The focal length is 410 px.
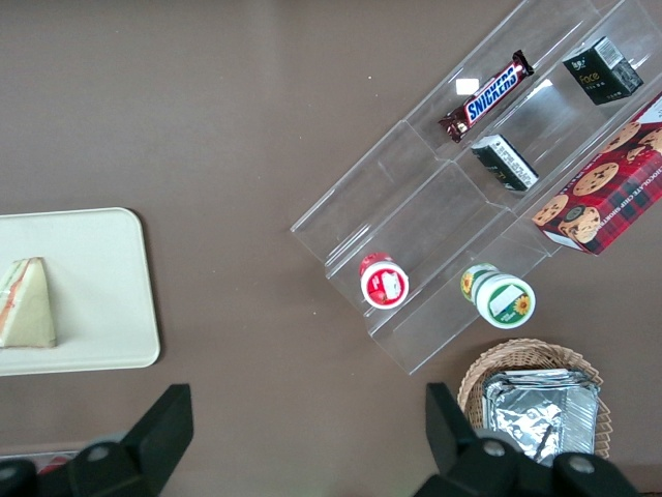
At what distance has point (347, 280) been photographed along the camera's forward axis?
1.978 ft

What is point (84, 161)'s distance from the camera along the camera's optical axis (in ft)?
1.936

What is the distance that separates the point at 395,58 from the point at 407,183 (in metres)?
0.171

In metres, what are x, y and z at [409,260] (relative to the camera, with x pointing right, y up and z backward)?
(0.107, -0.022, -0.611)

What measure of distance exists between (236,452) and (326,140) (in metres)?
0.514

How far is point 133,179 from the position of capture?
0.594 m

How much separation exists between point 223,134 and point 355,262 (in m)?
0.261

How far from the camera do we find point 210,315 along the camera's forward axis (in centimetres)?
62.9

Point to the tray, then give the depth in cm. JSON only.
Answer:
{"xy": [104, 269], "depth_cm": 61.7}

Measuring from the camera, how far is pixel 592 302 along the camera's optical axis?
617 millimetres

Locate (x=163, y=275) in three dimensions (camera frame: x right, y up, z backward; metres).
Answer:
(-0.261, -0.046, -0.619)

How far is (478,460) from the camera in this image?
0.313 feet

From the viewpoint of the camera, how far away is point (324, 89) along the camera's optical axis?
0.571 metres

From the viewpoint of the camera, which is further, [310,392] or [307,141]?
[310,392]

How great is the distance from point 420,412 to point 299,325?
0.813 ft

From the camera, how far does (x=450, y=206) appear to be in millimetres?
601

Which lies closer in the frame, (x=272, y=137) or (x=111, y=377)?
(x=272, y=137)
